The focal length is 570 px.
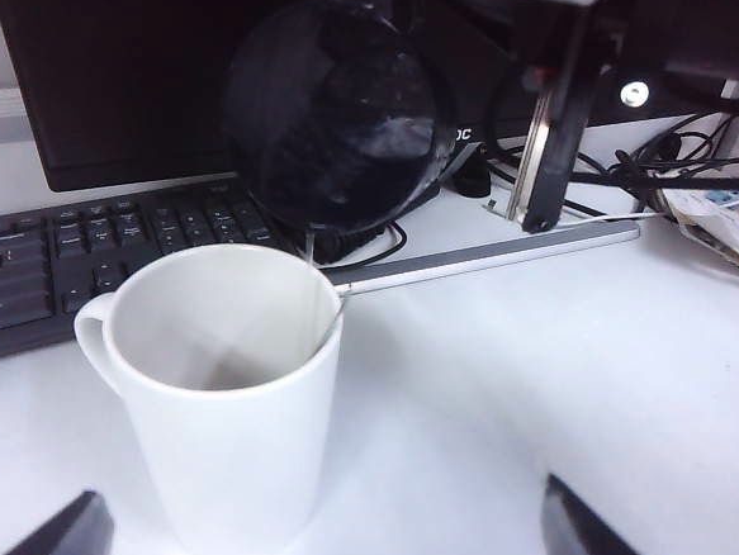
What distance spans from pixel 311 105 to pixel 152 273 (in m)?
0.10

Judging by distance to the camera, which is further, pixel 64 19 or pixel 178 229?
pixel 178 229

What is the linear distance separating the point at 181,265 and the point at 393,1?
0.425 feet

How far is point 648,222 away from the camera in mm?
529

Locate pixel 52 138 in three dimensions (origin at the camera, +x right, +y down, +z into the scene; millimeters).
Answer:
(-177, -78, 325)

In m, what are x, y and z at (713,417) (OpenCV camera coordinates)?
(0.209, 0.085, 0.351)

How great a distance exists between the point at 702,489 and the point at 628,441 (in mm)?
43

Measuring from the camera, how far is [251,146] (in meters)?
0.19

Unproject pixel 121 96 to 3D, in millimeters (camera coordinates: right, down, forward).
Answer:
(-138, -101, 323)

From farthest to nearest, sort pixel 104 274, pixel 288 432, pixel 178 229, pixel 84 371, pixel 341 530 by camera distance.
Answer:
pixel 178 229, pixel 104 274, pixel 84 371, pixel 341 530, pixel 288 432

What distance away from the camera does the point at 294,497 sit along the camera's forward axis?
24.5cm

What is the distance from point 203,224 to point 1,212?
149 millimetres

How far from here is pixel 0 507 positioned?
27.4 cm

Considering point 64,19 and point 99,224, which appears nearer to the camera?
point 64,19

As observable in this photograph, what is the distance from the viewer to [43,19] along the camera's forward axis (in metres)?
0.28

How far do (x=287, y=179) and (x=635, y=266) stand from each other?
372 millimetres

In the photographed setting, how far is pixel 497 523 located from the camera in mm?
287

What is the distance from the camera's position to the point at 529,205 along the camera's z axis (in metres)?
0.18

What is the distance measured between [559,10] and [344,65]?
6.4 cm

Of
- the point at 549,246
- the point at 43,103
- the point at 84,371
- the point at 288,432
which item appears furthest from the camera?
the point at 549,246

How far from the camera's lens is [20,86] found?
0.994ft

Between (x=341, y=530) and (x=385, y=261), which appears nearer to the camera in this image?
(x=341, y=530)

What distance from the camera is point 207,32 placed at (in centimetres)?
31.7
